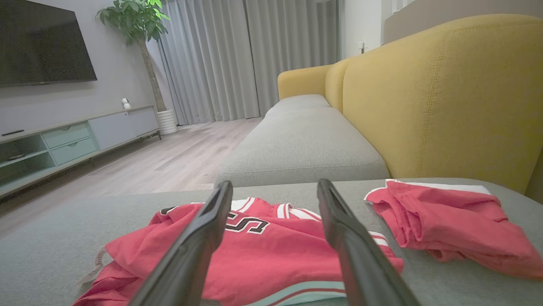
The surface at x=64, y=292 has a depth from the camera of 0.241 metres.
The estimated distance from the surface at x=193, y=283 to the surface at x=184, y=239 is 0.015 metres.
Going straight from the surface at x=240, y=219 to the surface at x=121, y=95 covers 3.446 metres.
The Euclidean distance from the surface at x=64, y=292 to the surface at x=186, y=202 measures 0.224 metres.
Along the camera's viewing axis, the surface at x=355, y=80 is 1.124 metres out.
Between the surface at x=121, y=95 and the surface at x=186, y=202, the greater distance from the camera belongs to the surface at x=121, y=95.
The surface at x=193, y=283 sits 0.062 metres from the camera.
